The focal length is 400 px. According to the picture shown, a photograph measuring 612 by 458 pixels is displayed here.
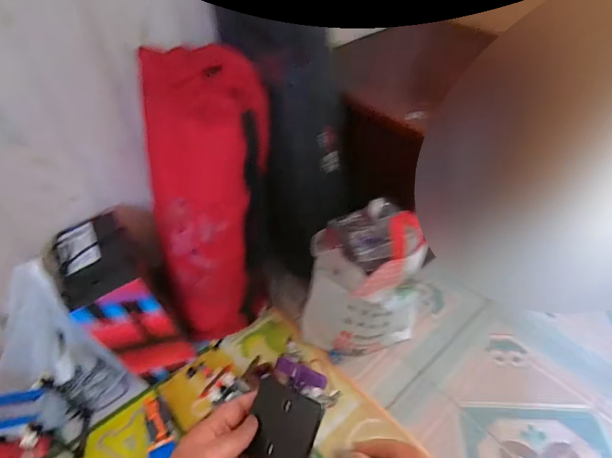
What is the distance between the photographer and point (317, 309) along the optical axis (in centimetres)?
89.9

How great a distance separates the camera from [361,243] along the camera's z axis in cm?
78.4

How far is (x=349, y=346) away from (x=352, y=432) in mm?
172

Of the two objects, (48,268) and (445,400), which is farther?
(445,400)

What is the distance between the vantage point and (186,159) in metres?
0.66

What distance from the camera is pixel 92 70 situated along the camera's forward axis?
65.5 cm

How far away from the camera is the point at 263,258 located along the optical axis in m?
0.89

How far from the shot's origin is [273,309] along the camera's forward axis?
3.314 ft

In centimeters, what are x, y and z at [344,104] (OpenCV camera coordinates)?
(8.0, -26.0, 83.2)

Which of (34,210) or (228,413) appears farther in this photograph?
(34,210)

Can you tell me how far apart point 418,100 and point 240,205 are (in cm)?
93.1

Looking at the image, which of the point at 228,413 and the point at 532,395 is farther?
the point at 532,395

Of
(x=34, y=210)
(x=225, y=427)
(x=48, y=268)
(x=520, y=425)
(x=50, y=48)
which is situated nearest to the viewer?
(x=225, y=427)

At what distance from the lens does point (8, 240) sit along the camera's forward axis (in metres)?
0.75

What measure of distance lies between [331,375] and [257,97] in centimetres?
60.2

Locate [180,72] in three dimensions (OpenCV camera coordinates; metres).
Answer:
(-0.185, -0.232, 0.586)

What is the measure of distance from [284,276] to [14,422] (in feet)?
2.12

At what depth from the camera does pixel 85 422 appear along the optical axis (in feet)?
2.72

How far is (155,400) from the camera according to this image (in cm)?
82.0

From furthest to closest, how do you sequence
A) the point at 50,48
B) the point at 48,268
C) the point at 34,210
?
the point at 34,210 → the point at 48,268 → the point at 50,48

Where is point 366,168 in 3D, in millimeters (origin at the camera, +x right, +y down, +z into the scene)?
(133, -134, 878)

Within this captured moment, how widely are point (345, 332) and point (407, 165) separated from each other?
1.270 ft

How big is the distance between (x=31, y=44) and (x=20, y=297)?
418 millimetres
